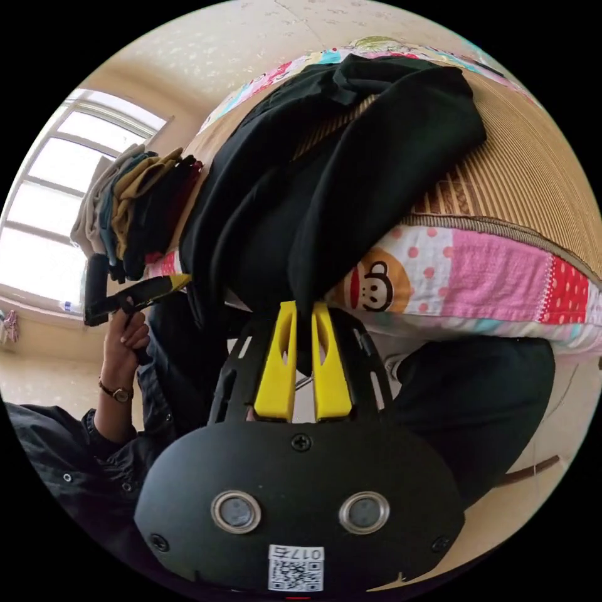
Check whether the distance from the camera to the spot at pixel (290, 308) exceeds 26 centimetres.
No

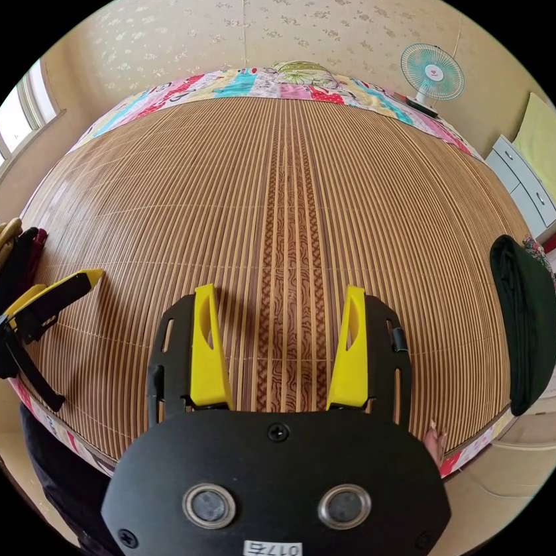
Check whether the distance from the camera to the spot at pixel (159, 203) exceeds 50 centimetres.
No

